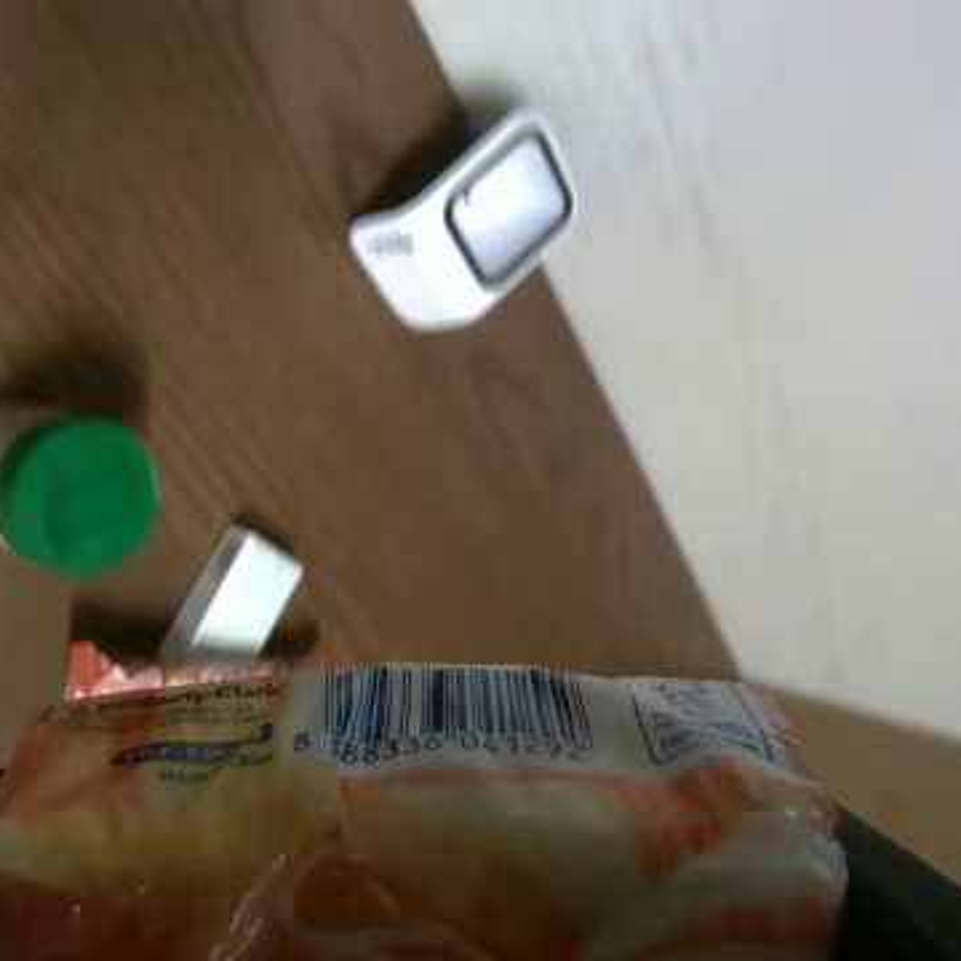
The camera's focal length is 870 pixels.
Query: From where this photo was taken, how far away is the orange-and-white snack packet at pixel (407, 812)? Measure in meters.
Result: In camera coordinates, the orange-and-white snack packet at pixel (407, 812) has a depth of 0.069 meters.
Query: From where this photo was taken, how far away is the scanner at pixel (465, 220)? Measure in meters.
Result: In camera coordinates, the scanner at pixel (465, 220) has a depth of 0.522 meters.
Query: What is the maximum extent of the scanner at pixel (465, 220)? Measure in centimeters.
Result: End to end, the scanner at pixel (465, 220) spans about 13.9 centimeters.
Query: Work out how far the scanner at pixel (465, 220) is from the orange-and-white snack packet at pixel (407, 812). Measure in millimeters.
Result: The orange-and-white snack packet at pixel (407, 812) lies at a distance from the scanner at pixel (465, 220) of about 491 millimeters.
